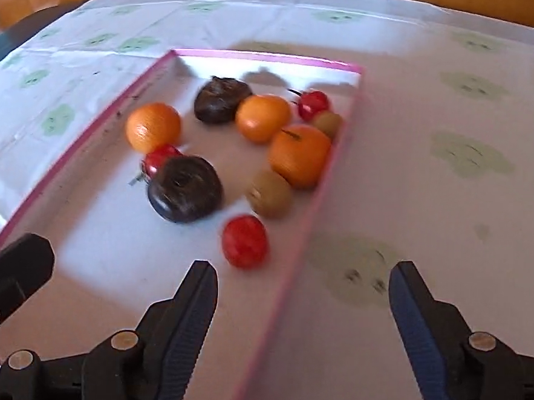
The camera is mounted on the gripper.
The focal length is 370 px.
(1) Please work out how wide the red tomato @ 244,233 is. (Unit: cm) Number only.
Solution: 2.5
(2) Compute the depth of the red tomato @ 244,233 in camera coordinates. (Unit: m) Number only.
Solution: 0.188
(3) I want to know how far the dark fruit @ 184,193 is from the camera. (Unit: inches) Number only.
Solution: 8.2
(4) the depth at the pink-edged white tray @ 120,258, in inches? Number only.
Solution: 8.0
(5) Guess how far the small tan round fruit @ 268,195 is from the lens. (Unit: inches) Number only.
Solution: 8.3
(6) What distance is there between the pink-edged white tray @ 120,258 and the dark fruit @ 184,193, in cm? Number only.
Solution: 5.9
